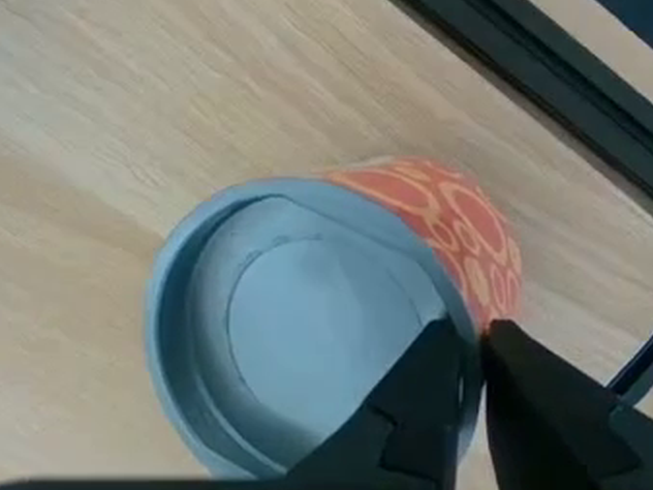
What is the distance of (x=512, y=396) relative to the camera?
8.3 cm

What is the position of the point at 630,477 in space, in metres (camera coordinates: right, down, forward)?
(0.029, 0.022, 0.056)

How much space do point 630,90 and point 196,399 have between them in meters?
0.15

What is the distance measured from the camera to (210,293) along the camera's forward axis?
0.402 ft

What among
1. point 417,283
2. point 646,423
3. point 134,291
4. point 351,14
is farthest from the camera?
point 134,291

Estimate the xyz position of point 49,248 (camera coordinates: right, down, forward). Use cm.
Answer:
(-7.4, 0.1, 18.0)

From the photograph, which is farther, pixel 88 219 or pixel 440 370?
pixel 88 219

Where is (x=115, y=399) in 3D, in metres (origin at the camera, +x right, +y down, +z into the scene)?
(-0.060, 0.045, 0.190)

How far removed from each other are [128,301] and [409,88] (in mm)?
97

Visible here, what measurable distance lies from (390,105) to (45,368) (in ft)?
0.40

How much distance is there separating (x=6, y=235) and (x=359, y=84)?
0.10 metres

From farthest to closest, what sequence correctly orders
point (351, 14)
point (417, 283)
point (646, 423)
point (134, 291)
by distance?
point (134, 291) → point (351, 14) → point (417, 283) → point (646, 423)

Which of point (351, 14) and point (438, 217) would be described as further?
point (351, 14)

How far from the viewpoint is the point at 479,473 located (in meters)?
0.19

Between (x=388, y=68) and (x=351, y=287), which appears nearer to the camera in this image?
(x=351, y=287)

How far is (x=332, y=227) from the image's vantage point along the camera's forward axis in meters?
0.11

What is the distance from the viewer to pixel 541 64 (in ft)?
0.59

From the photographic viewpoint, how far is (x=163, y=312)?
0.390 ft

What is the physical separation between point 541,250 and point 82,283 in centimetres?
12.7

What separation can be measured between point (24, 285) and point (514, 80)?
149mm

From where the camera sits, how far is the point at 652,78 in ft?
0.60

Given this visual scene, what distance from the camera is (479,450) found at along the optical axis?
0.603ft

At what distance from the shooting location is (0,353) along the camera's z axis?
0.620 ft
